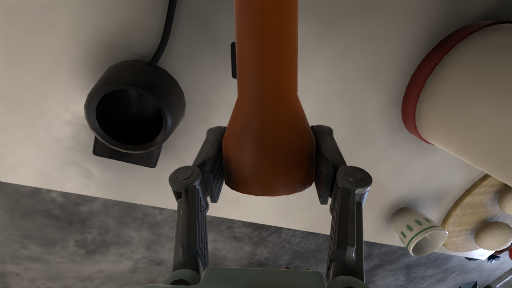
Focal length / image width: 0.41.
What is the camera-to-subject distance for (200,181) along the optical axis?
0.10 metres

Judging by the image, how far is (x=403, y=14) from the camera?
23.3 cm

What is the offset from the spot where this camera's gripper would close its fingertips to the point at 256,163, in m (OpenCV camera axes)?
(-0.008, 0.004, -0.032)

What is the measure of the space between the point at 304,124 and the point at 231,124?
38mm

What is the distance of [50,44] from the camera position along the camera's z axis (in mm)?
186

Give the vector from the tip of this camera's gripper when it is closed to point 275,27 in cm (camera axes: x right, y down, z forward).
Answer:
(0.1, -6.0, -3.3)

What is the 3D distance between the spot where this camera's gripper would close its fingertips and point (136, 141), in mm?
142

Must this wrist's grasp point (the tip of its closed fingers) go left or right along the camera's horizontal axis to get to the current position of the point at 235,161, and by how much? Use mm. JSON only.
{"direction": "left", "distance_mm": 18}

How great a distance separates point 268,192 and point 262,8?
0.285 feet

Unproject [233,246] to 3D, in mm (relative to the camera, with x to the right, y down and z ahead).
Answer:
(-167, 761, 1612)

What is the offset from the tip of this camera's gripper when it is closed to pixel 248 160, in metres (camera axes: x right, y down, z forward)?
(-0.011, 0.003, -0.031)

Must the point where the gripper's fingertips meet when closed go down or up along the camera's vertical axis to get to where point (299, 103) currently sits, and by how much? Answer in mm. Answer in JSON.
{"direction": "up", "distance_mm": 27}

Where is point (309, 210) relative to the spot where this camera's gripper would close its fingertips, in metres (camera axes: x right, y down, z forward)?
(0.080, 0.104, 0.222)

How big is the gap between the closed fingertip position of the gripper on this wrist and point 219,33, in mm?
139

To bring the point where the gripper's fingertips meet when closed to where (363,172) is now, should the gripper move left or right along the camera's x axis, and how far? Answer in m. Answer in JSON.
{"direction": "right", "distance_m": 0.041}

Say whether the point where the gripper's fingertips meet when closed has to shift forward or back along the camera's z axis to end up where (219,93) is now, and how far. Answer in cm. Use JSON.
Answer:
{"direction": "forward", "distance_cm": 9.9}

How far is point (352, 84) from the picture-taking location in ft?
0.86

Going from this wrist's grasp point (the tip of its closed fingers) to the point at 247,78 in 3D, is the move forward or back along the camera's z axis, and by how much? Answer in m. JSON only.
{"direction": "back", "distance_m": 0.026}

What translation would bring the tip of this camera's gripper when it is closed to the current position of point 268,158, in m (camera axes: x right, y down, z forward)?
(-0.002, 0.002, -0.033)
